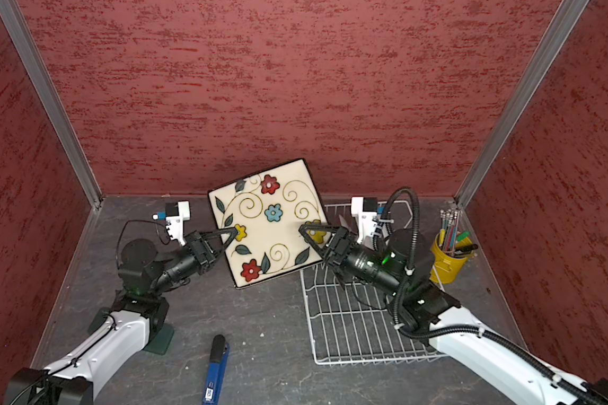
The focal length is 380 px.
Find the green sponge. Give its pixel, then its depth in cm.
(161, 348), 90.5 cm
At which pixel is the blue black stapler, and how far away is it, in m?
(218, 358), 0.855 m
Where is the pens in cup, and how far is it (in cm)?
(452, 241), 99.9 cm
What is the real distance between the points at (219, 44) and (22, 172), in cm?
55.6
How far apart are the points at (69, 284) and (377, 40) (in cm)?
102.5
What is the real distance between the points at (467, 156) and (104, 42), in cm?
105.1
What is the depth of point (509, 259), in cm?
105.8
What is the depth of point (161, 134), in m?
1.096
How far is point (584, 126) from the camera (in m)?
0.818
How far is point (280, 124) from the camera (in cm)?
106.5
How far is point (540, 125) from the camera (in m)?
0.953
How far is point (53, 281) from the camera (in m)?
1.041
